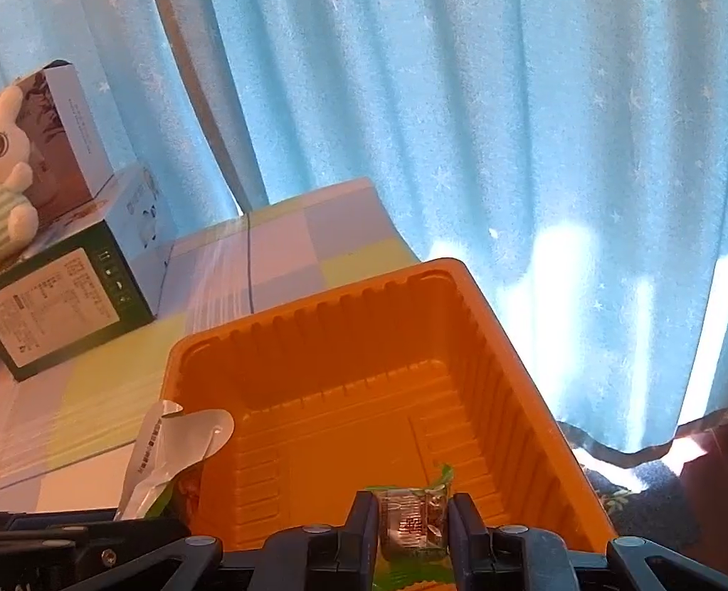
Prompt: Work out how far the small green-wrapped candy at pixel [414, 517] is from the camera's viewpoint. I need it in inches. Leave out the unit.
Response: 4.8

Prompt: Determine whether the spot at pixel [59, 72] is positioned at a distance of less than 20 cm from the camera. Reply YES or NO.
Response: NO

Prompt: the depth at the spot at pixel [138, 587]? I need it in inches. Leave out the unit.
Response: 2.8

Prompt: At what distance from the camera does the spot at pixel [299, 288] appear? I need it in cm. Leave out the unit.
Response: 52.2

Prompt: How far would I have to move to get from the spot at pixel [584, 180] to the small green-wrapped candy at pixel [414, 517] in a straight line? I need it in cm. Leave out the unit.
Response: 75.5

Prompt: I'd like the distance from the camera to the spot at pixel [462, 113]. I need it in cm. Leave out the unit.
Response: 71.6

